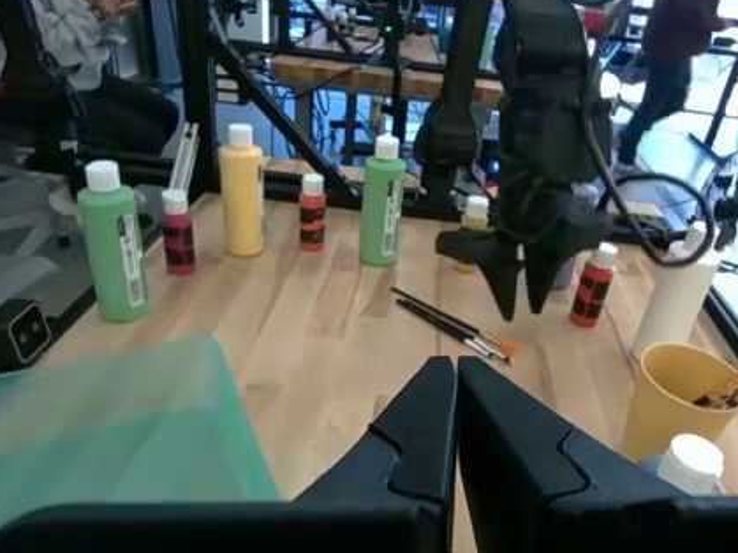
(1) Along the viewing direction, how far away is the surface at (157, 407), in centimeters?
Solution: ~50.1 centimeters
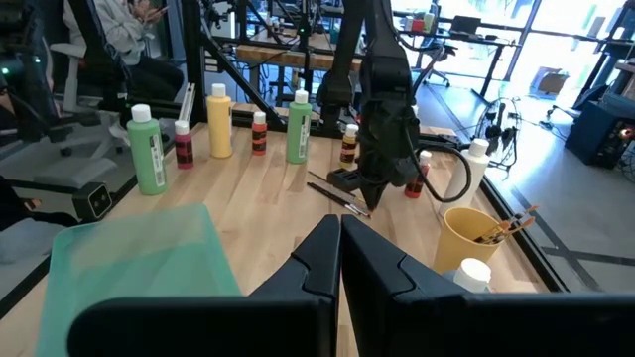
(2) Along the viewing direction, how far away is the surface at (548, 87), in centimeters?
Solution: ~440.9 centimeters
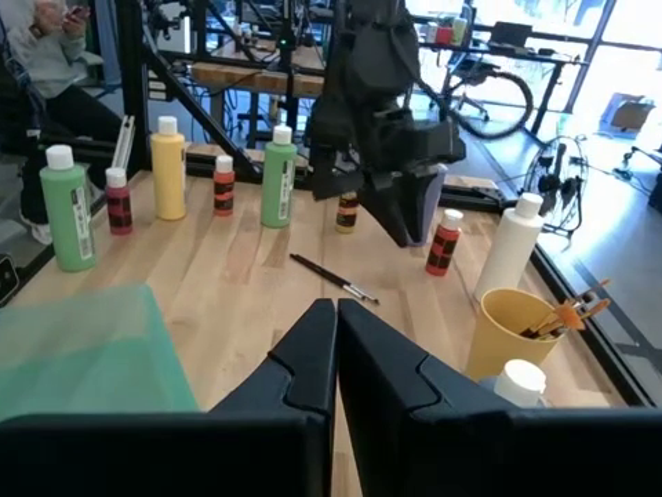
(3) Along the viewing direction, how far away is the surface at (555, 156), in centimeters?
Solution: ~260.7 centimeters
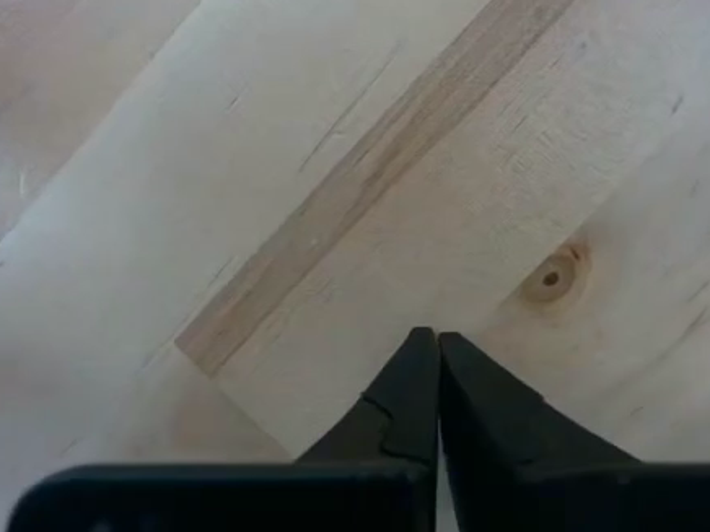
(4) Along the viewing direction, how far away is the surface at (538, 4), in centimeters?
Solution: ~8.9 centimeters
